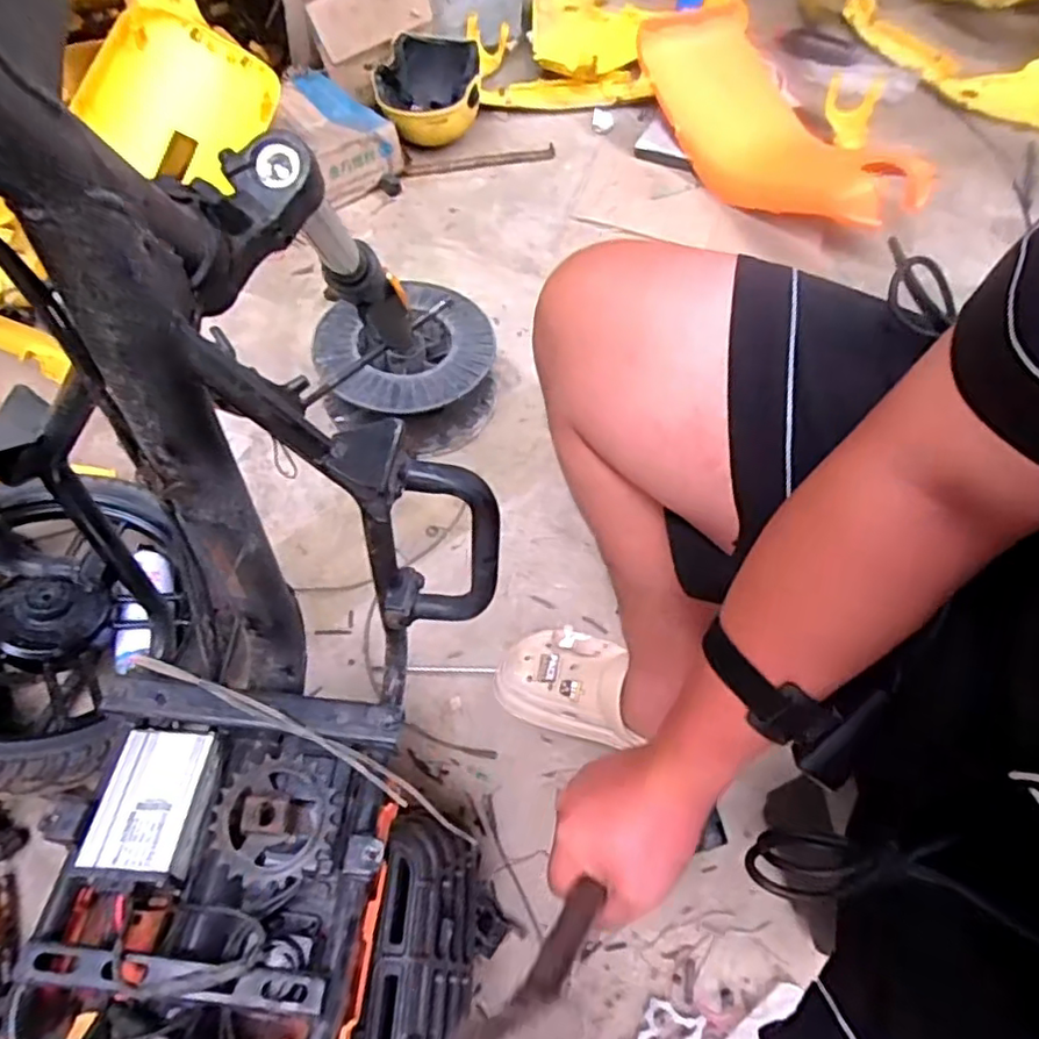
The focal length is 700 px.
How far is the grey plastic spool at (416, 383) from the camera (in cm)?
103.9
